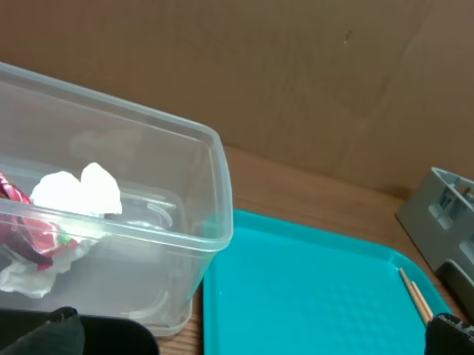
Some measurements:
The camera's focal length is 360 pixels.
Counting only the direction the gripper points, the white tissue at (86, 195) is ahead of the jaw tips by 215 millimetres.
Only counting the approach direction, the red snack wrapper is forward of the fingertip plane by 103 millimetres.
I need to move sideways to line up with the red snack wrapper, and the move is 127 millimetres to the left.
Measured left/right from the fingertips, the white tissue at (86, 195) sits 149 millimetres to the left.
